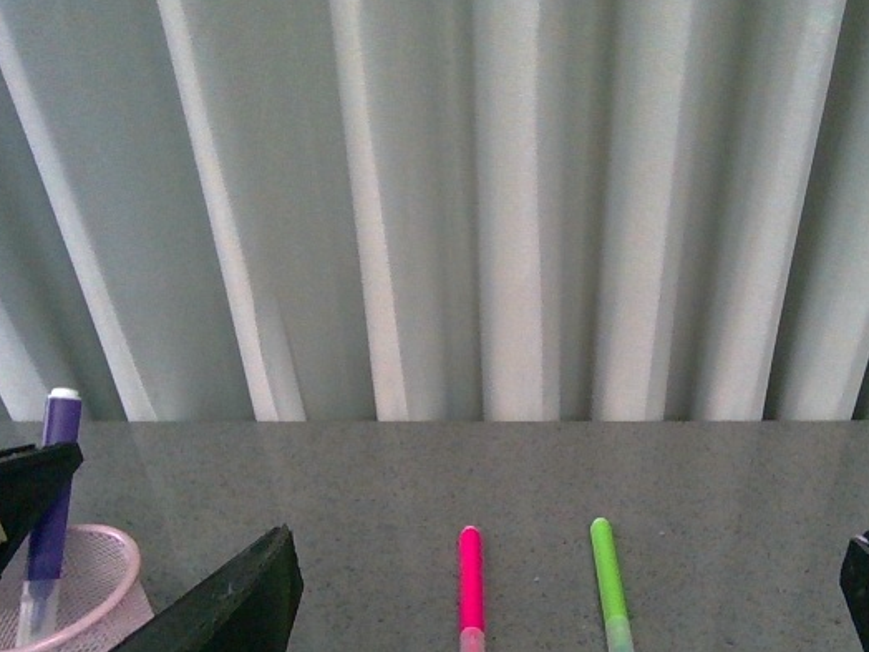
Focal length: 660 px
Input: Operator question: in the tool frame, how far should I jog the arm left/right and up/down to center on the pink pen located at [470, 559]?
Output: 3 cm to the left / 26 cm down.
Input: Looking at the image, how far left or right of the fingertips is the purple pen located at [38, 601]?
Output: 25 cm to the left.
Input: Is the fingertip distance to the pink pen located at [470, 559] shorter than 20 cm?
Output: No.
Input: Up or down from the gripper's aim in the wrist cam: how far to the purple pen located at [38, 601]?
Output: 19 cm down.
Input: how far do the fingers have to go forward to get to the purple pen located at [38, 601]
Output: ~16 cm.
